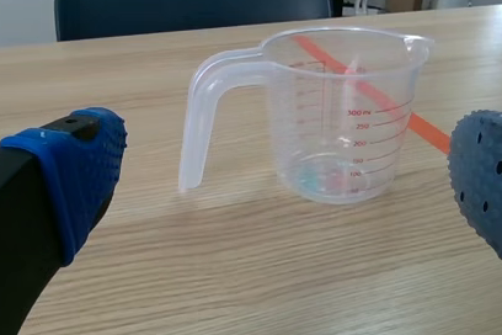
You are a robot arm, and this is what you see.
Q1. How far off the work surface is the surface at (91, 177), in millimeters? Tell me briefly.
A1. Measured up from the work surface, the surface at (91, 177) is at 114 millimeters.

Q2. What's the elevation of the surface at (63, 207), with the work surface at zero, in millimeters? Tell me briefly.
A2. Relative to the work surface, the height of the surface at (63, 207) is 112 millimeters.

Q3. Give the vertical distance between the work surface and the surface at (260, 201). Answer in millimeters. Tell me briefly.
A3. Relative to the work surface, the height of the surface at (260, 201) is 0 millimeters.

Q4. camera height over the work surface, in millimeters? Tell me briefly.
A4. The lens's height over the work surface is 168 millimeters.

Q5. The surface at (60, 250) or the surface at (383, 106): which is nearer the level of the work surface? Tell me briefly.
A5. The one that's lower is the surface at (383, 106).

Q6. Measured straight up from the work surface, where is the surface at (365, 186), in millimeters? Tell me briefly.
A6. Measured up from the work surface, the surface at (365, 186) is at 16 millimeters.

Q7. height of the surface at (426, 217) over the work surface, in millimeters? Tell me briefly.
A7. The surface at (426, 217) is 0 millimeters above the work surface.

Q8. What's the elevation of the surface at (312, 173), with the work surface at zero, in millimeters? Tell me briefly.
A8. The surface at (312, 173) is 24 millimeters above the work surface.

